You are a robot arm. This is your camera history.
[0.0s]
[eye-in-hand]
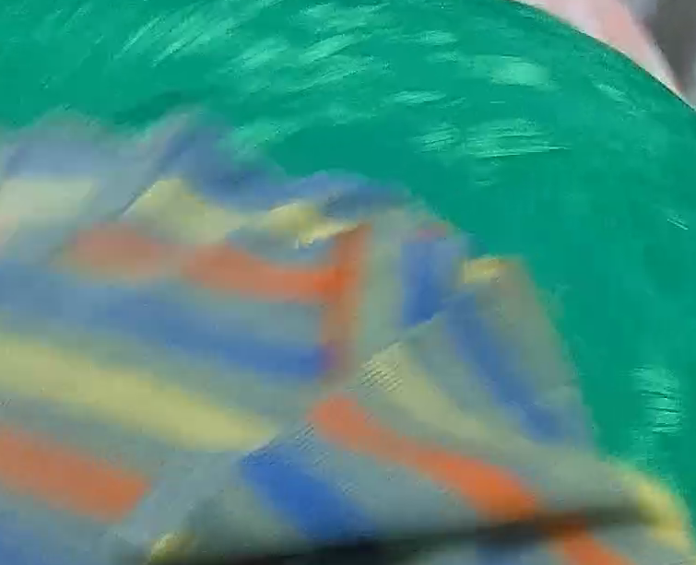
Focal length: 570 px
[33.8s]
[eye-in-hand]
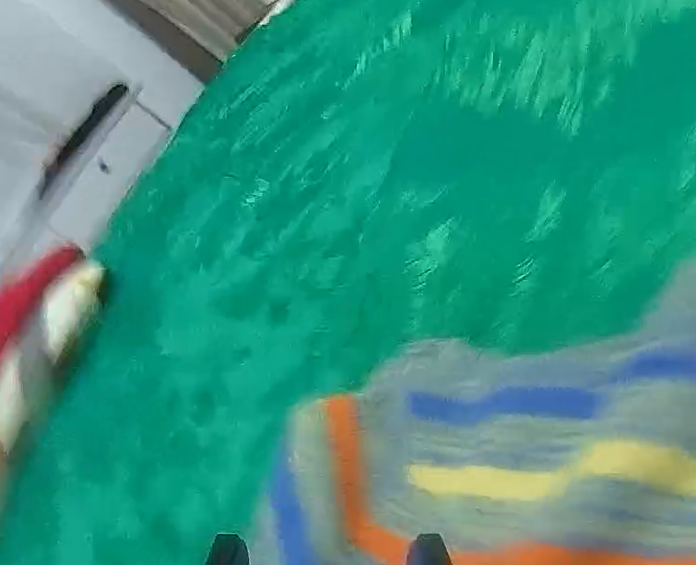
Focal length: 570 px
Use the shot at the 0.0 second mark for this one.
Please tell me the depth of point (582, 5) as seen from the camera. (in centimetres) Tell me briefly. About 96.7cm.
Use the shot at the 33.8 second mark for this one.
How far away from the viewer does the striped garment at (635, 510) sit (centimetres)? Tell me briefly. About 12.6cm.
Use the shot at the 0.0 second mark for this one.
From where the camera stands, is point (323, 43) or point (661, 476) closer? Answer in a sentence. Point (661, 476) is nearer the lens.
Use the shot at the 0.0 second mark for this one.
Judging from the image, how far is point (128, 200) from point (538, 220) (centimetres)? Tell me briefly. Around 17.0cm, point to point.
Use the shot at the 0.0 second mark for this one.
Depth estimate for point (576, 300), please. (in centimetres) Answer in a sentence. I'd estimate 20.5cm.
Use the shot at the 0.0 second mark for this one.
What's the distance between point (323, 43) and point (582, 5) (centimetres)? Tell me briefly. Roughly 83.5cm in a straight line.
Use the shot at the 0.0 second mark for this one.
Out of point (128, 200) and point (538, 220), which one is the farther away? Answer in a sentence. Point (538, 220) is farther.
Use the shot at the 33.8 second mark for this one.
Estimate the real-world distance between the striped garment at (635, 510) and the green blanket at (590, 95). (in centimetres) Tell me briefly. 21.2cm or so.
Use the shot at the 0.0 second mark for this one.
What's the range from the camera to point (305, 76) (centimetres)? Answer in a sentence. It's about 33.8cm away.
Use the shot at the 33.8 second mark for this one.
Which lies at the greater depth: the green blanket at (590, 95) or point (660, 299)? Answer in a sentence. I'd go with the green blanket at (590, 95).
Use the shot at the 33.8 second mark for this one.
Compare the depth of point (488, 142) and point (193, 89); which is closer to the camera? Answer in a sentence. The closer one is point (488, 142).
